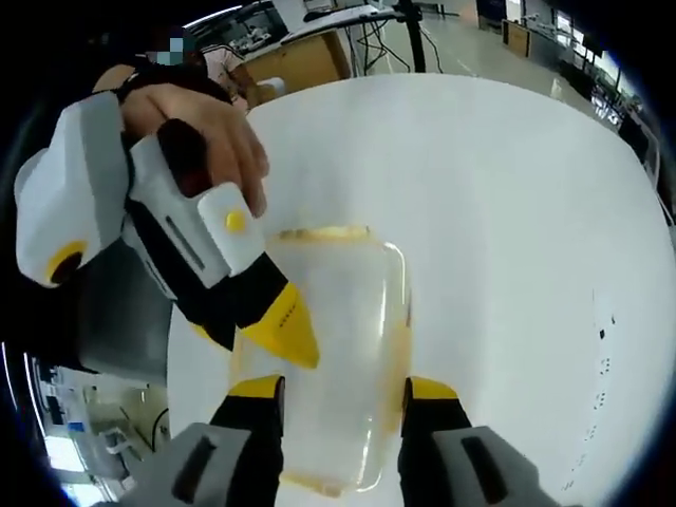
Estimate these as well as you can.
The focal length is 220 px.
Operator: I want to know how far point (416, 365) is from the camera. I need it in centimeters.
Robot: 16.8cm
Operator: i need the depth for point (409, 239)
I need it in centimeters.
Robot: 20.4cm
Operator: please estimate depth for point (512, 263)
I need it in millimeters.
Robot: 166mm
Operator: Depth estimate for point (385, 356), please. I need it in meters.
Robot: 0.178m
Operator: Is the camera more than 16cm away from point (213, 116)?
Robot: no
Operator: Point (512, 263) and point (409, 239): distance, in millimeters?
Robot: 109mm
